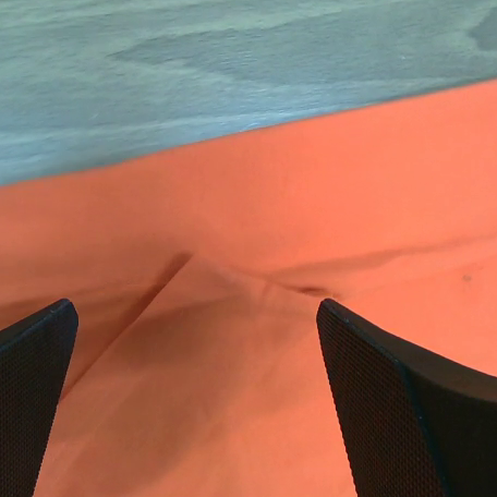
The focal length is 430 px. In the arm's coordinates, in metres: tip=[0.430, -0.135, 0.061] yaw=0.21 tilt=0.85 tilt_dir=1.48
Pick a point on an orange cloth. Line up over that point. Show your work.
Orange cloth: pixel (409, 210)
Where the gripper would land: (169, 292)
Error right in the image ≈ 0.129 m
Error up in the image ≈ 0.036 m
Image right, in the arm's axes = (cos(yaw), sin(yaw)) = (cos(0.21), sin(0.21)) = (0.978, 0.208)
Image up, in the arm's axes = (-sin(yaw), cos(yaw)) = (-0.208, 0.978)
Move = error right · image right + error up · image up = 0.129 · (0.978, 0.208) + 0.036 · (-0.208, 0.978) = (0.119, 0.062) m
Target = tip + move = (0.430, -0.135) + (0.119, 0.062) = (0.549, -0.073) m
Distance to move = √(0.119² + 0.062²) = 0.134 m
Lined up before moving (within 0.02 m)? 0.134 ≥ 0.02, so no
